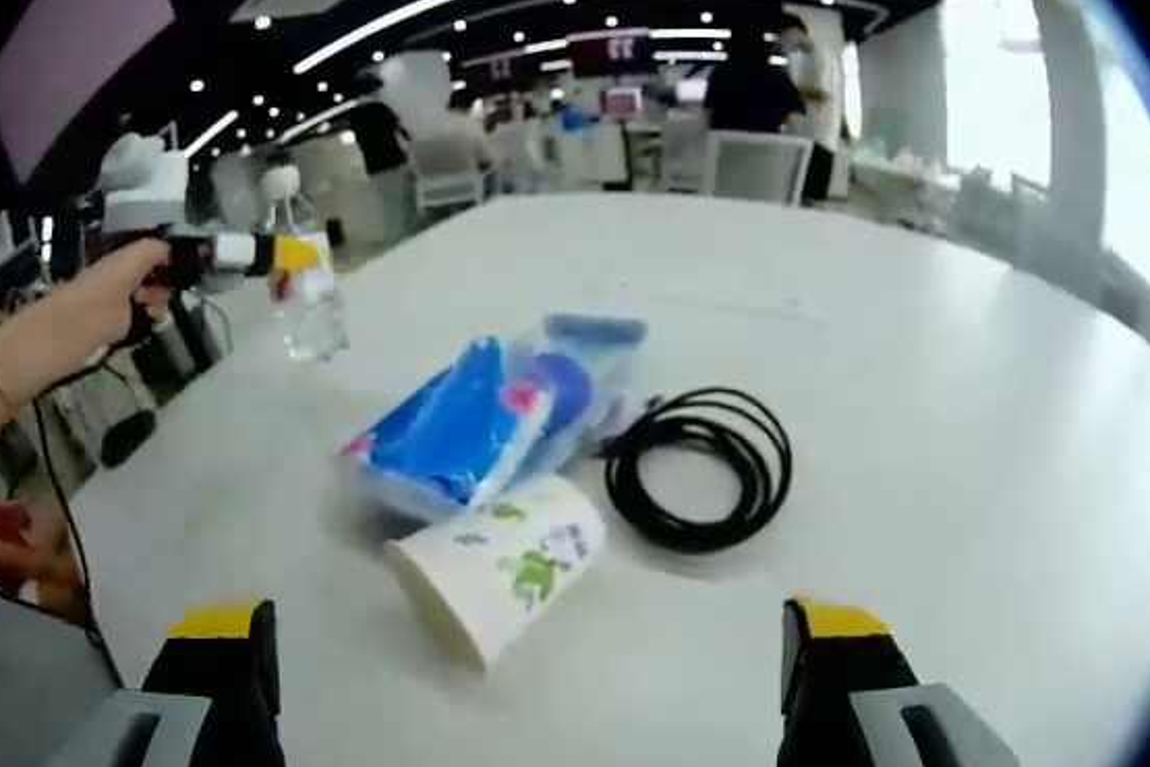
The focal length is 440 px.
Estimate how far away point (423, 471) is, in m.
0.226
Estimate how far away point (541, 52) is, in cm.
303.0
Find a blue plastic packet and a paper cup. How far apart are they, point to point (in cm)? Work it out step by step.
Blue plastic packet: pixel (485, 413), depth: about 27.3 cm
Paper cup: pixel (492, 566), depth: about 15.7 cm
Gap across the image: about 5.9 cm
Depth gap = 27.3 - 15.7 = 11.6 cm
Total distance = sqrt(gap across the image^2 + depth gap^2) = sqrt(5.9^2 + 11.6^2) = 13.0 cm
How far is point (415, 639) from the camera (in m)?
0.192
